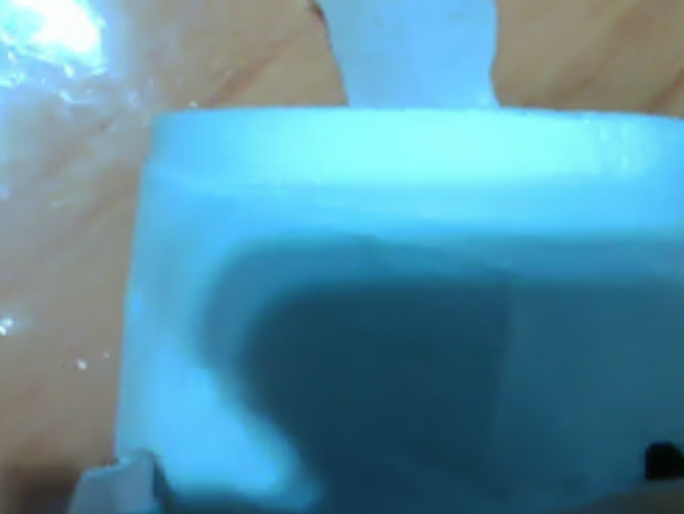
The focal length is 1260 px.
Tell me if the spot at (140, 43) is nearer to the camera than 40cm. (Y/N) Y
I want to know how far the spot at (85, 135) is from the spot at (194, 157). The estimated distance from the spot at (194, 157) to the spot at (85, 135) is 24mm.
